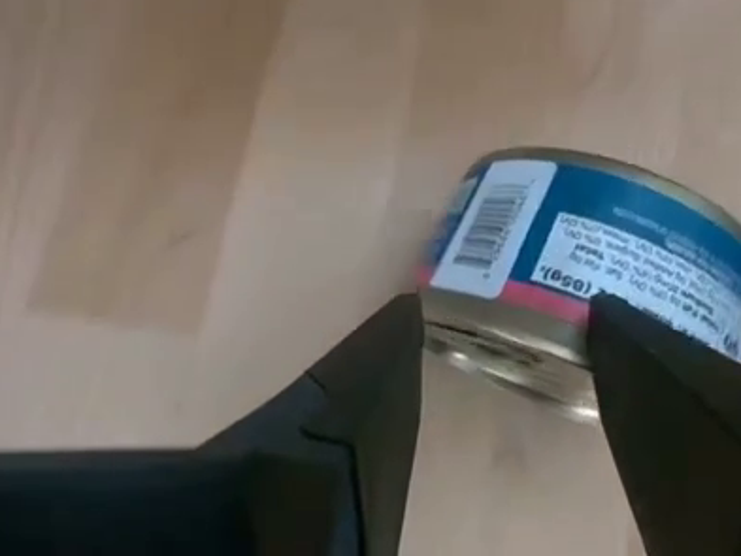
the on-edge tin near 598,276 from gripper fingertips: 2cm.
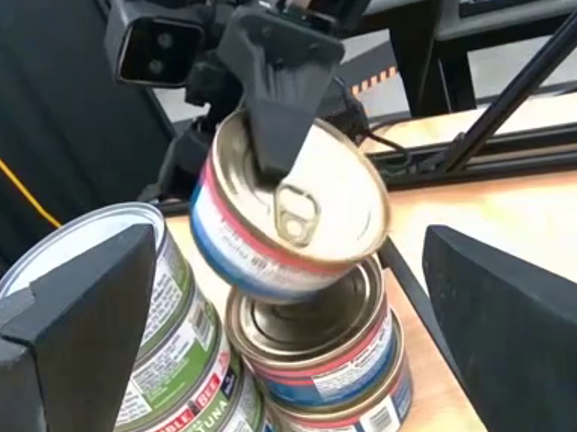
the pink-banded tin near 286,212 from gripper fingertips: 10cm.
